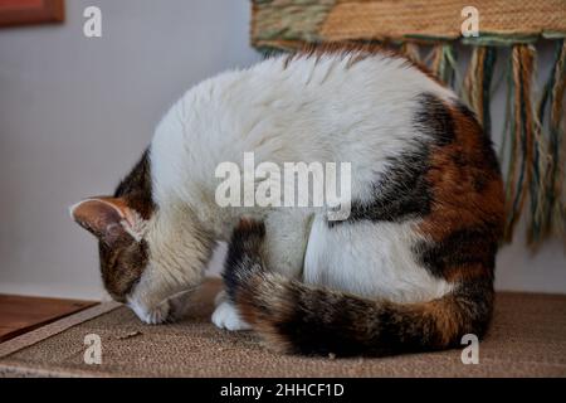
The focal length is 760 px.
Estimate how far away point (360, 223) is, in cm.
64.7
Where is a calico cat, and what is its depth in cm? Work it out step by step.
Pixel: (302, 249)
Opposite edges: (72, 208), (502, 208)
Span in pixels = 502 − 72 = 430 px
True span ≈ 38.0 cm
Distance from the camera = focal length × true span / span in pixels = 760 × 38.0 / 430 = 67.2 cm
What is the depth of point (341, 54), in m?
0.73
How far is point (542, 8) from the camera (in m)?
0.86
